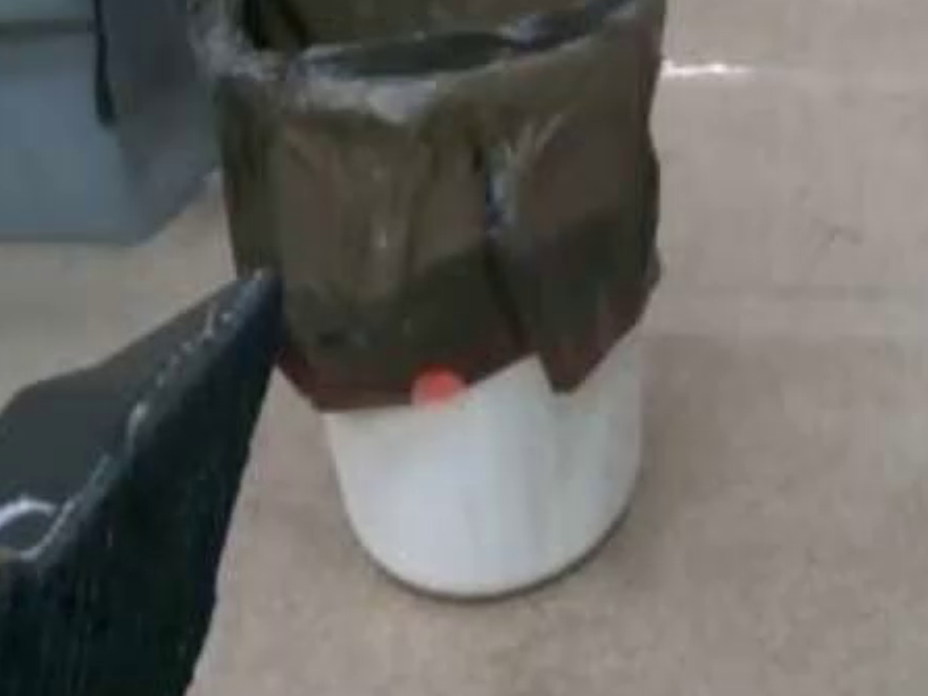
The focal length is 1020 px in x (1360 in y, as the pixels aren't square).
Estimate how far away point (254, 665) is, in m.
0.55
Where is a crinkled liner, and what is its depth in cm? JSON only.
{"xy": [437, 71], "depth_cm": 44.1}
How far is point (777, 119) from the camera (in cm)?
101.5
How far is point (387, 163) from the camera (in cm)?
45.3
